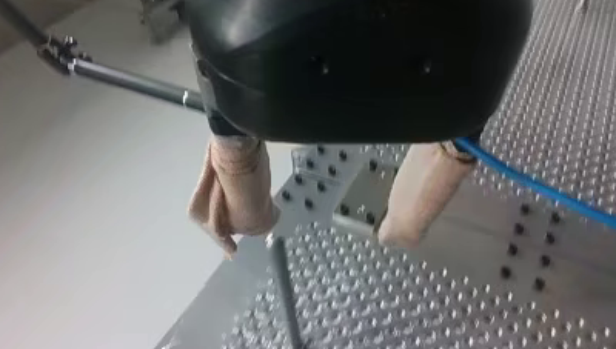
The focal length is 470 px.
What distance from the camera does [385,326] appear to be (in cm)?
41.3

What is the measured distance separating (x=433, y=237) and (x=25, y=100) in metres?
2.13

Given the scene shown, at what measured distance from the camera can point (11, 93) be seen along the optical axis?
2.12m

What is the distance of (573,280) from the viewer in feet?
1.43

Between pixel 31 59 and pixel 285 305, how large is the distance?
2.50 metres

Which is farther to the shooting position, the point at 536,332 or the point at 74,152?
the point at 74,152

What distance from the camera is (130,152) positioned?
1770mm

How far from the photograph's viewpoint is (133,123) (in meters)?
1.90

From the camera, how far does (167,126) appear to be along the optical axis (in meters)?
1.87

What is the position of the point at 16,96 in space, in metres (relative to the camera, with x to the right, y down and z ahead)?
(-1.300, -0.350, 2.100)

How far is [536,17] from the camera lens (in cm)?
80.5

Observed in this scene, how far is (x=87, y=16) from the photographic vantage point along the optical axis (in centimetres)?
249.1

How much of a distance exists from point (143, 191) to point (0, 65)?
131.5cm

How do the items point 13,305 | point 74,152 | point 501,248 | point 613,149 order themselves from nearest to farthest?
point 501,248 < point 613,149 < point 13,305 < point 74,152

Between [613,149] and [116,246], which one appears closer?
[613,149]

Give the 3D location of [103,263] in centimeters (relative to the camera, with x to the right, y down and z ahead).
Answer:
(-61.8, 27.1, 141.4)

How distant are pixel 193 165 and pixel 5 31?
1.38 meters

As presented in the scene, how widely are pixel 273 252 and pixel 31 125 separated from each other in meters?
2.00

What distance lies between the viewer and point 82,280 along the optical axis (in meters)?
1.38

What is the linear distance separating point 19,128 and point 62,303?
37.43 inches

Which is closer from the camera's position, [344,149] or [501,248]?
[501,248]

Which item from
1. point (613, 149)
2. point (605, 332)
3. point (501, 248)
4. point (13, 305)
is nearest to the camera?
point (605, 332)

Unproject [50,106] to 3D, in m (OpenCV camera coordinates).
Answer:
(-1.107, -0.290, 2.023)
